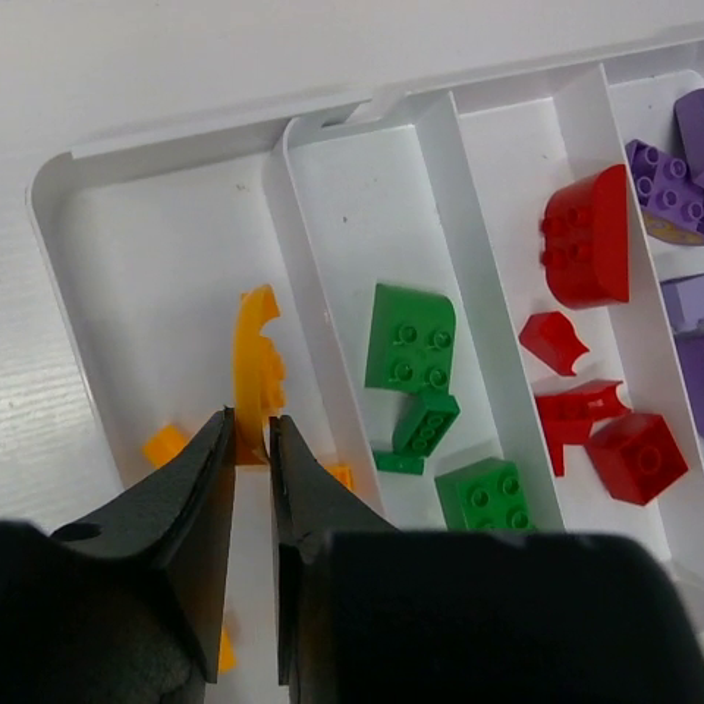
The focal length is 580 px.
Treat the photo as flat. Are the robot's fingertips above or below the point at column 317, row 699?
above

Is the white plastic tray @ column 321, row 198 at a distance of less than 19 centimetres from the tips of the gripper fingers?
yes

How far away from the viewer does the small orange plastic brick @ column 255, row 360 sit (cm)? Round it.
15

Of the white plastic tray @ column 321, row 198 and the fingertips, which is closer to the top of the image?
the white plastic tray @ column 321, row 198

